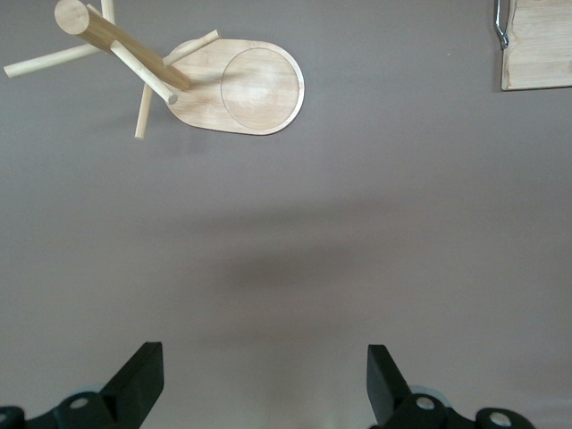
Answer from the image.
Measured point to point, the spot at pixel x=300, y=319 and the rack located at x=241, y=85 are 40.5 cm apart.
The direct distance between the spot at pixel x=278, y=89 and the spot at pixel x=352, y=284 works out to 34.6 cm.
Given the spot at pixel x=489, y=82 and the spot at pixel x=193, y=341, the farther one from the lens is the spot at pixel x=193, y=341.
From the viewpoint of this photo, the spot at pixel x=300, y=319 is 61.9 cm away.
